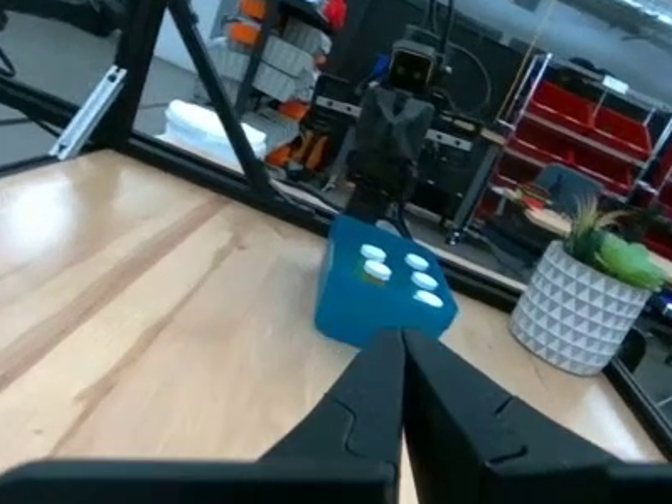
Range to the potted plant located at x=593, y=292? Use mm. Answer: about 617 mm
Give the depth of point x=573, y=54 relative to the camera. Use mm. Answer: about 4643 mm
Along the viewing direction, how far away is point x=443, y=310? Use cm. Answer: about 48.9 cm
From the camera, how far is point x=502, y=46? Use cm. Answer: about 428.2 cm
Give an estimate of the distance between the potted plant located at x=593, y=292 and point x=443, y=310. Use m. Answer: about 0.236 m
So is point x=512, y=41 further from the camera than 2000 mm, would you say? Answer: yes
